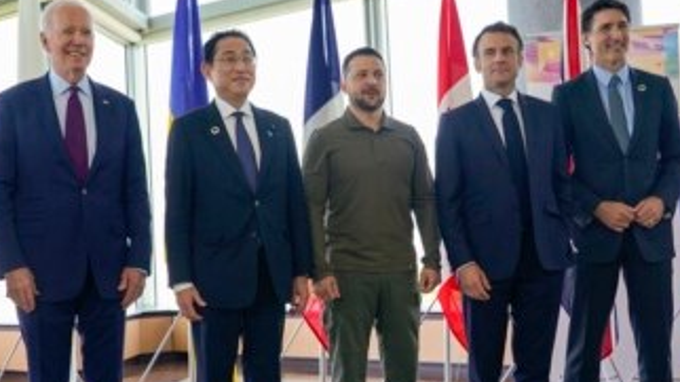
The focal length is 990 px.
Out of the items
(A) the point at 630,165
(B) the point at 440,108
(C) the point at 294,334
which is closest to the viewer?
(A) the point at 630,165

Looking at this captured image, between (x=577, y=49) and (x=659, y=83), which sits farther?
(x=577, y=49)

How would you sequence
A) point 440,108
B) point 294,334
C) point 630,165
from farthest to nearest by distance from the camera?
point 294,334 > point 440,108 > point 630,165

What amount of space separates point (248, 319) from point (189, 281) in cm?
23

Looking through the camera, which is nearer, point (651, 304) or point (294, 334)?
point (651, 304)

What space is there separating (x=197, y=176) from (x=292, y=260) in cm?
41

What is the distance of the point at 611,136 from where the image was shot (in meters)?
3.61

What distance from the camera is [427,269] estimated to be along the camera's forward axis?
3407 mm

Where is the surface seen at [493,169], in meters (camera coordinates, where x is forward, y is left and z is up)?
(3.40, -0.51, 0.07)

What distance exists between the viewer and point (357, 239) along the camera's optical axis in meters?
3.29

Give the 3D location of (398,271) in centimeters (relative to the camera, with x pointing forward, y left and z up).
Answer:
(332, -19, -27)

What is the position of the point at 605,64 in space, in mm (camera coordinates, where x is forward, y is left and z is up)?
(3680, -948, 456)

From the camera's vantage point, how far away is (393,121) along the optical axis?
11.4ft

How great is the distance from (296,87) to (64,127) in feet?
17.1

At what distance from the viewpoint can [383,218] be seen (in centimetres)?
331

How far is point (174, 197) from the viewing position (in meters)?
3.06

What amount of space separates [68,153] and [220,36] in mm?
641

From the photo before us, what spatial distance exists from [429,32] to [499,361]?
438 cm

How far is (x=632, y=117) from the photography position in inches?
144

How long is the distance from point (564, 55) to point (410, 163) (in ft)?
7.06

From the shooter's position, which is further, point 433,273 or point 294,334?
point 294,334

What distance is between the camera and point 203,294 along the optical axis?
3029 millimetres

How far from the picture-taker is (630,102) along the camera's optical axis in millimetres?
3679
